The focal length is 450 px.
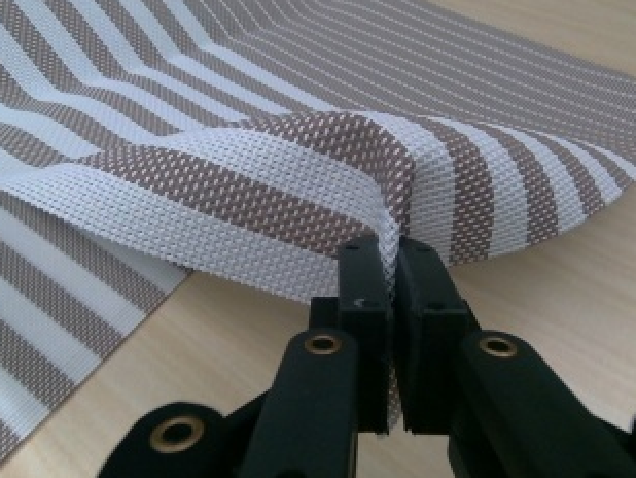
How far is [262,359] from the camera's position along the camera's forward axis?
0.173 meters

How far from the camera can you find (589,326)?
17.2cm

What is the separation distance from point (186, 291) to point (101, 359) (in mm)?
40

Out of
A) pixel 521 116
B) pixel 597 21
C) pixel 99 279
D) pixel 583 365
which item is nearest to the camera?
pixel 583 365

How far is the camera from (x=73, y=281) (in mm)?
195

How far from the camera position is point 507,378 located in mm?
59

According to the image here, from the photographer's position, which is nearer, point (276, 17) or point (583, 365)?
point (583, 365)

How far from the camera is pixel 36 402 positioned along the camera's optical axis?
16.8cm

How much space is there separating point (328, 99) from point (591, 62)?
16.7 centimetres

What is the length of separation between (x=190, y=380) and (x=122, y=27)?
0.215 metres

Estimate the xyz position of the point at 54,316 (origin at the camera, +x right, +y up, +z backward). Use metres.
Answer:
(-0.107, -0.032, -0.187)

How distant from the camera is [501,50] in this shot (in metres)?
0.279

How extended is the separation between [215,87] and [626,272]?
23.3 cm

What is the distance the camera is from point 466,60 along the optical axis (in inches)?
10.79

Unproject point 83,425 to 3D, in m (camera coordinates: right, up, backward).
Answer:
(-0.084, -0.067, -0.163)

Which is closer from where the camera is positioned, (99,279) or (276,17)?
(99,279)

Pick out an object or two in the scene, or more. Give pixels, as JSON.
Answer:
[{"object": "cloth", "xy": [213, 126]}]

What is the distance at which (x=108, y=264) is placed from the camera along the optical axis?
0.653 ft
